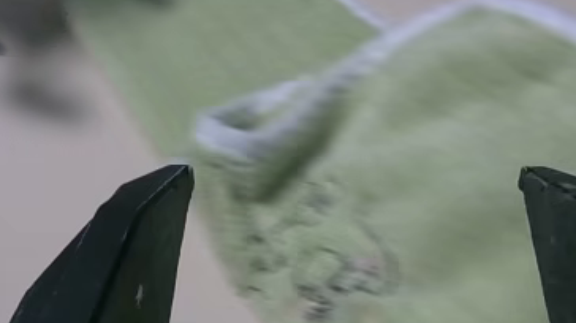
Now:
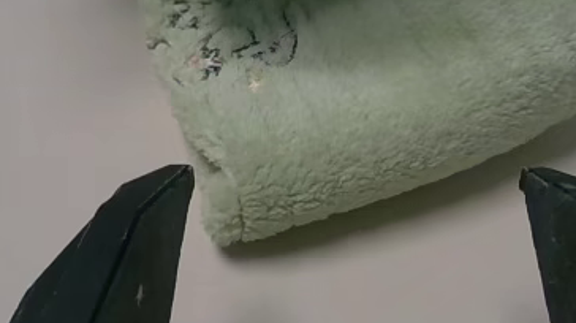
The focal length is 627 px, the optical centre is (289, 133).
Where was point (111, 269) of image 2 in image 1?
on the gripper
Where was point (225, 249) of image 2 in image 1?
out of view
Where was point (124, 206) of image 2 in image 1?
on the gripper
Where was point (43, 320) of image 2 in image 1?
on the gripper
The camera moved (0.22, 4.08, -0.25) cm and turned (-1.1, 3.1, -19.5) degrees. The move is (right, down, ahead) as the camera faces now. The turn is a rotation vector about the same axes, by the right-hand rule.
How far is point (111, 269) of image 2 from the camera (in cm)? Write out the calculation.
Same point in image 1: it moves with the camera, so can't triangulate
Estimated depth ~ 8.2 cm
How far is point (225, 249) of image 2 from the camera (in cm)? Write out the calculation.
Same point in image 1: out of view, so can't triangulate
Estimated depth ~ 15.7 cm
